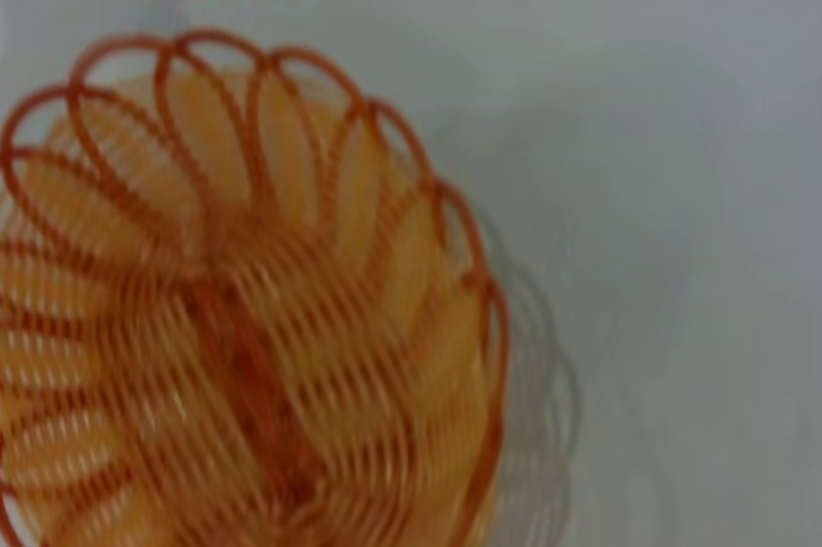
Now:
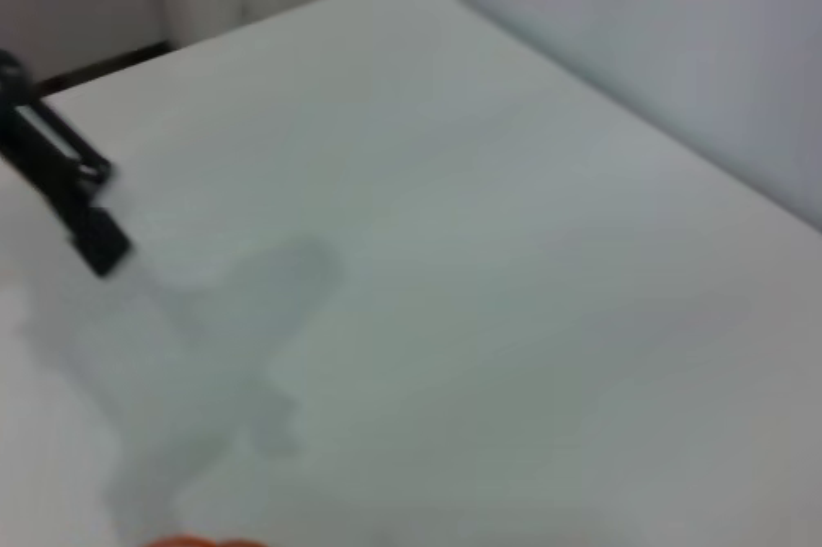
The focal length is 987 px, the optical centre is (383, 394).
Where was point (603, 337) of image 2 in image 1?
out of view
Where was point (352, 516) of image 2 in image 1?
[349, 24]
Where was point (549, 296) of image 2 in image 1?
out of view
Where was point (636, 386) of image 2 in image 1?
out of view
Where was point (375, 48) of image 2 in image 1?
out of view
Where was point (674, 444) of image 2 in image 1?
out of view
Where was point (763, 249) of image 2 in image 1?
out of view
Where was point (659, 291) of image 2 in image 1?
out of view
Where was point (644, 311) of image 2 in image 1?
out of view
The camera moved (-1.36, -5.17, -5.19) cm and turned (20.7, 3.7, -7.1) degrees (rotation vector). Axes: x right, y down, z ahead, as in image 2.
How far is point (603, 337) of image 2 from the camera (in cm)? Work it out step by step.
In image 1: out of view, so can't triangulate
Depth ≈ 47.7 cm
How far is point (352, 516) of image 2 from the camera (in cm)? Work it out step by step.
In image 1: (349, 24)
Lens distortion: small
Without the rotation = (349, 24) rotated by (-20.7, -3.7, 7.1) degrees = (311, 390)
Parallax in y = 390 − 516 = -126 px
Pixels from centre = 390 − 394 = -4 px
Depth = (focal length × move down − pixels from centre × move ahead) / parallax = (987 × (-5.17) − (-4) × (-5.19)) / (-126) = (-5102.79 − 20.76) / (-126) = -5123.55 / (-126) = 40.7 cm
